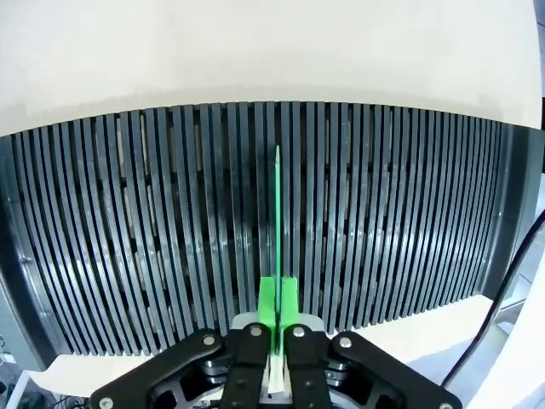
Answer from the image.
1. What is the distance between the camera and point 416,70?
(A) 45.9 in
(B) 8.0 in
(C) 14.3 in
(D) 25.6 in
B
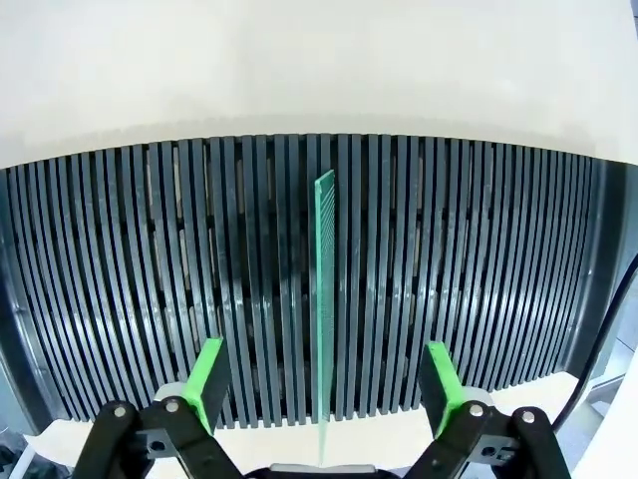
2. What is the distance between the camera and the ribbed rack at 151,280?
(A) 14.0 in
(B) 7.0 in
B
